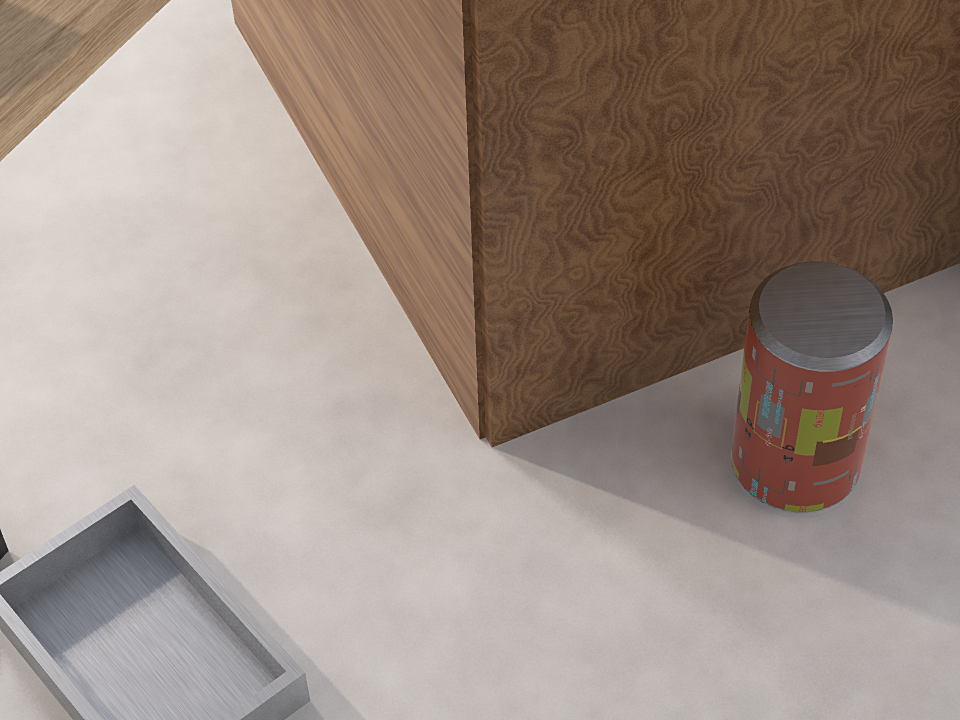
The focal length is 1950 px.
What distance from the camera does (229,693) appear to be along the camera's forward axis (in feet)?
3.008

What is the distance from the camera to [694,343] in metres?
1.019

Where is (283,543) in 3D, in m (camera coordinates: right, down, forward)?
(-0.098, 0.092, 0.973)

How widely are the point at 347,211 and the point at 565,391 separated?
0.191 metres

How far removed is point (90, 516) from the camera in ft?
3.129

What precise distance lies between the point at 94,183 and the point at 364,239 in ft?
0.550

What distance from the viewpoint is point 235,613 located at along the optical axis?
917 millimetres

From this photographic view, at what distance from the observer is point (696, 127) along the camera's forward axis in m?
0.891

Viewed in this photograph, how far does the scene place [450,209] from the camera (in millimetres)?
905

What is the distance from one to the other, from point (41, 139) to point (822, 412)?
512 millimetres

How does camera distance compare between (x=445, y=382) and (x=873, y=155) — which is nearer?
(x=873, y=155)

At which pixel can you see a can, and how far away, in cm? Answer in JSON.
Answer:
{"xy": [809, 384], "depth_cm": 89.3}

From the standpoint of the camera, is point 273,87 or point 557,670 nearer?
point 557,670

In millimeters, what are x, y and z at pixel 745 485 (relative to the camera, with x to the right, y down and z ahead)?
(133, 63, 979)

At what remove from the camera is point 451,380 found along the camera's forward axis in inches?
40.21

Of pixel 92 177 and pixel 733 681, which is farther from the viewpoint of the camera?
pixel 92 177

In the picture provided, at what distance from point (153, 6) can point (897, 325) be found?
1.581m

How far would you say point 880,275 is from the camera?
41.39 inches
